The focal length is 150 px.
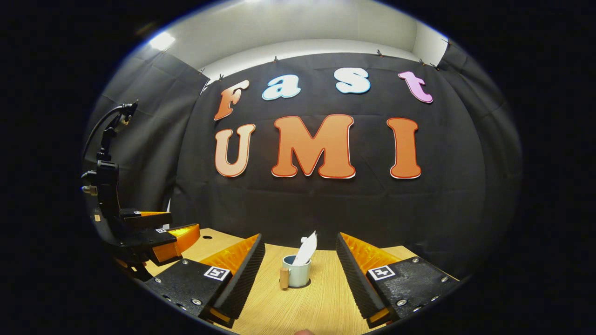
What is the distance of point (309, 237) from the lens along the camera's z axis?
38.4 centimetres

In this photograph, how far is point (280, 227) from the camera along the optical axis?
2.081ft

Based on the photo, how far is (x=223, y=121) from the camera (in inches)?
30.92

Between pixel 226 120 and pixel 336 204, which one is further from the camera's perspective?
pixel 226 120

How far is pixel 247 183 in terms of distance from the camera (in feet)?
2.261

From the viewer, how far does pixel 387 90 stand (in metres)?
0.519

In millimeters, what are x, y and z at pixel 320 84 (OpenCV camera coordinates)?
(99, -498, 622)

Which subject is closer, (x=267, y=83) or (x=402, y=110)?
(x=402, y=110)

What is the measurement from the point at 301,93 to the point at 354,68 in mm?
354

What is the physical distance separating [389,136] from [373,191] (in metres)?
0.261

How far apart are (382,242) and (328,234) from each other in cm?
25.0

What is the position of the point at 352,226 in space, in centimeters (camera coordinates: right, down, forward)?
(21.2, 25.2, 54.5)

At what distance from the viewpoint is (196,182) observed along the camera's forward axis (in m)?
0.764

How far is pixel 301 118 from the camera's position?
62.5 centimetres

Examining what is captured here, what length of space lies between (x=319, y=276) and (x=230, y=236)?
55.4 cm

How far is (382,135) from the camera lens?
0.516 m

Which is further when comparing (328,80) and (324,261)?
(328,80)
